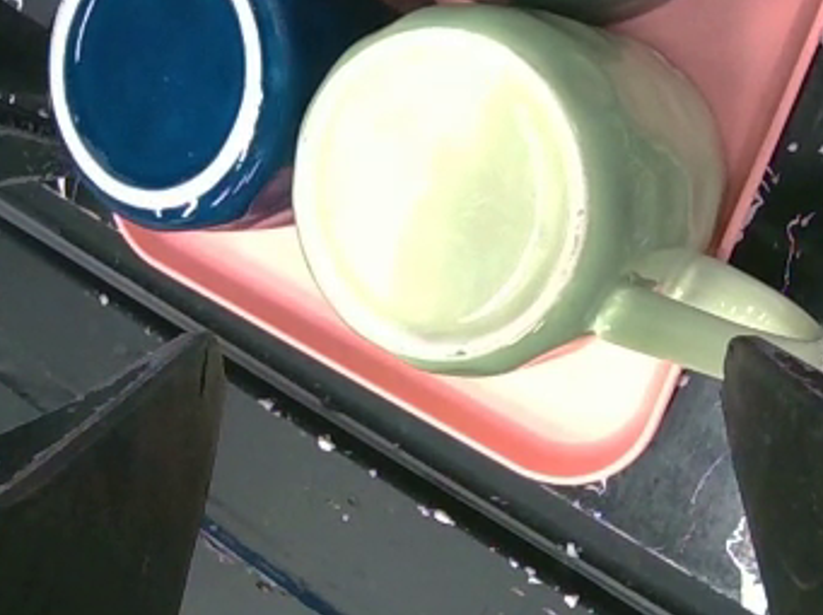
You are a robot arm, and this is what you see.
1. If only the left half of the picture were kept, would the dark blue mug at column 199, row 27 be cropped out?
no
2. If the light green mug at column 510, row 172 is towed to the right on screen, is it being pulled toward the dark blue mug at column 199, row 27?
no
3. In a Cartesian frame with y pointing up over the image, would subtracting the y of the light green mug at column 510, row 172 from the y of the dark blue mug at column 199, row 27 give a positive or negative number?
positive
